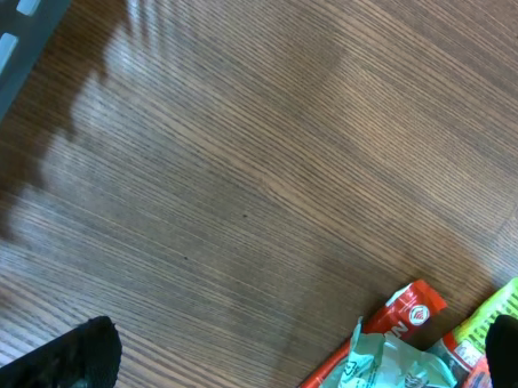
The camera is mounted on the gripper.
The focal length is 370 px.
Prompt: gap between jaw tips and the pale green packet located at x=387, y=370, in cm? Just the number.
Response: 14.4

